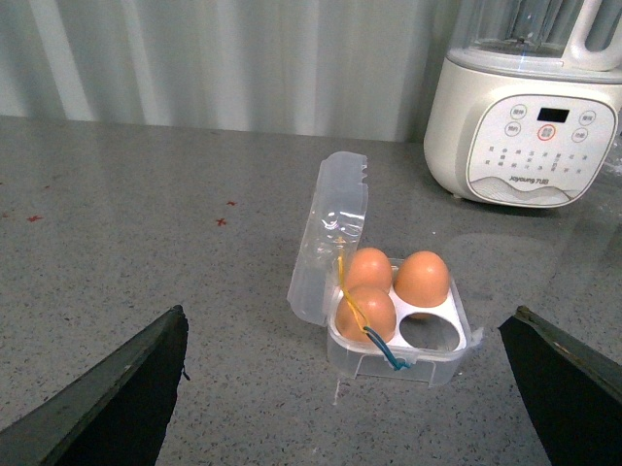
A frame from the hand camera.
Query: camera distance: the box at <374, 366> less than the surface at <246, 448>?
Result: no
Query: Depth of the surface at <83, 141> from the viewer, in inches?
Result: It's 25.6 inches away.
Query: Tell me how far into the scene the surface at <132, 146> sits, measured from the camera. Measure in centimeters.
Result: 64.4 centimeters, roughly.
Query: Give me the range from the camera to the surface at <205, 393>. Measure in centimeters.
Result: I'd estimate 25.8 centimeters.
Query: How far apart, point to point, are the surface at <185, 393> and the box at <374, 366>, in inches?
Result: That's roughly 5.1 inches.
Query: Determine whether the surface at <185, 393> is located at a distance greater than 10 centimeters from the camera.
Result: yes
